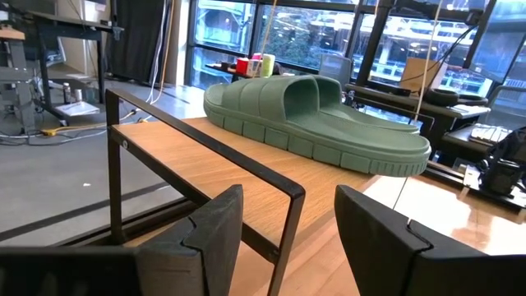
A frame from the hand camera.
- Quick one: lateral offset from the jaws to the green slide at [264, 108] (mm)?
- 12 millimetres left or so.
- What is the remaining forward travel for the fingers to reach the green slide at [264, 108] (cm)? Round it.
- Approximately 13 centimetres.
